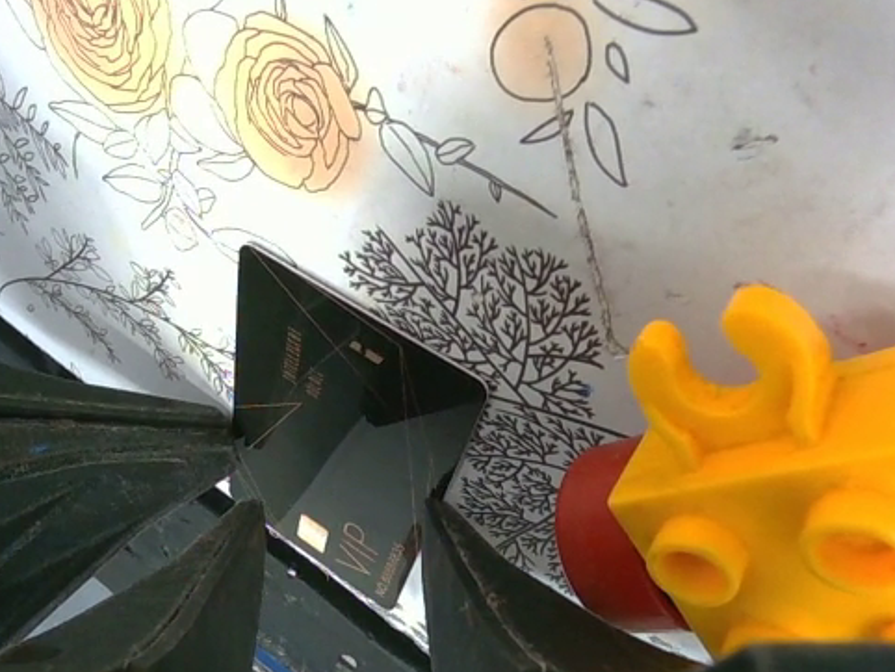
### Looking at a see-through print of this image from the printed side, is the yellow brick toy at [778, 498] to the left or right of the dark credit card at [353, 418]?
right

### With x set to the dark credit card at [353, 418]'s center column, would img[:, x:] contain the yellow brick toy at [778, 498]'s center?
yes

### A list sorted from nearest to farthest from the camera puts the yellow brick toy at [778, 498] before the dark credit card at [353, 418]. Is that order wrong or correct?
correct

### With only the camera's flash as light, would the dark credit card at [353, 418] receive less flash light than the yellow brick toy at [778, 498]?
yes

